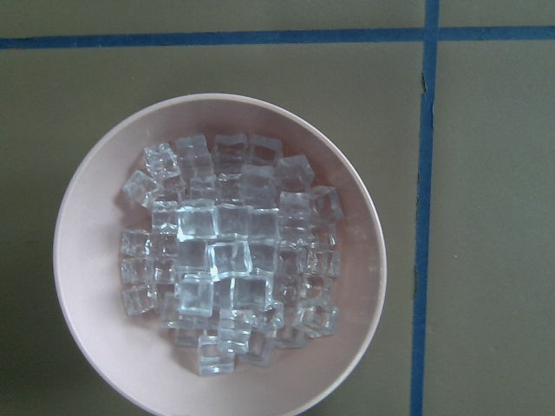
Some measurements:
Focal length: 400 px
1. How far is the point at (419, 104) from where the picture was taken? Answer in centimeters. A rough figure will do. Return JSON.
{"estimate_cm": 31}
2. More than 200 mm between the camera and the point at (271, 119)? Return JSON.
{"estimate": true}
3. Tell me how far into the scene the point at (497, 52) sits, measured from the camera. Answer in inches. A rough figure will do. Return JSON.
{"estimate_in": 12}
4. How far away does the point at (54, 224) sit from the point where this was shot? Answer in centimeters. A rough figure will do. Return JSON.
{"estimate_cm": 35}
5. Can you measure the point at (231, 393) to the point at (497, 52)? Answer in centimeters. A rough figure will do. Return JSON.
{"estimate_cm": 31}
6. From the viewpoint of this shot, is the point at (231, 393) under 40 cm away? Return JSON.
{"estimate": true}
